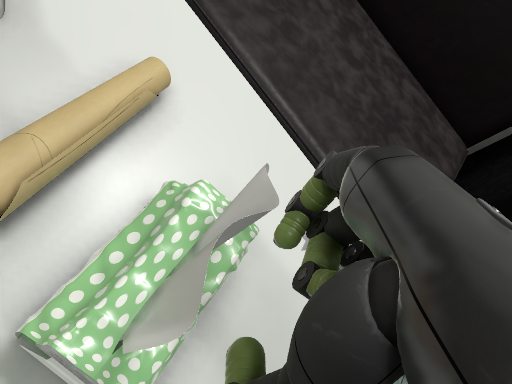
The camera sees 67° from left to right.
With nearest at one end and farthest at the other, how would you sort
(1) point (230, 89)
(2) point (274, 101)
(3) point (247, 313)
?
(3) point (247, 313)
(1) point (230, 89)
(2) point (274, 101)

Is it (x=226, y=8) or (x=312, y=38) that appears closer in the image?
(x=226, y=8)

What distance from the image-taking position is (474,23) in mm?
1017

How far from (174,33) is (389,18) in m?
0.811

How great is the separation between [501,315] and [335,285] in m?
0.040

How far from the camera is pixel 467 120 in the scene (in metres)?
1.141

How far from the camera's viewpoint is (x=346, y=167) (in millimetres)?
149

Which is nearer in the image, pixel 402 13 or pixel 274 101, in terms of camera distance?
pixel 274 101

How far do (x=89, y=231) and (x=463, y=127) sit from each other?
112.2 cm

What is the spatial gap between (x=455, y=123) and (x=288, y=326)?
96.4 centimetres

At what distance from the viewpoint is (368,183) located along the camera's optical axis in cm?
12.0

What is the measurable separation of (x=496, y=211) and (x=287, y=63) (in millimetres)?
761

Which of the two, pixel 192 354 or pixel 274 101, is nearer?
pixel 192 354

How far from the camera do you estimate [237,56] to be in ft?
2.443

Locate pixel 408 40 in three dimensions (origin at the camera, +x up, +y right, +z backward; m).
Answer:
(0.439, 0.442, -1.128)

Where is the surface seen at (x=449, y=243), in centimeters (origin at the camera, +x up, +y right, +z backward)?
(-1.1, 4.2, -8.4)

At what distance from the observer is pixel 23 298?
1.091 feet

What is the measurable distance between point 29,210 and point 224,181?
0.728 feet

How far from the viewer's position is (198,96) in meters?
0.534

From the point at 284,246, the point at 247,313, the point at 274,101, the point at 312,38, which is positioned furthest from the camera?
the point at 312,38

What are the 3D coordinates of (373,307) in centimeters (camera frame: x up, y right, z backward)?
(-2.8, 2.8, -9.4)

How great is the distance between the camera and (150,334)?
0.871 feet

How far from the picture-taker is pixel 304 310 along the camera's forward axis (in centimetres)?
11.0
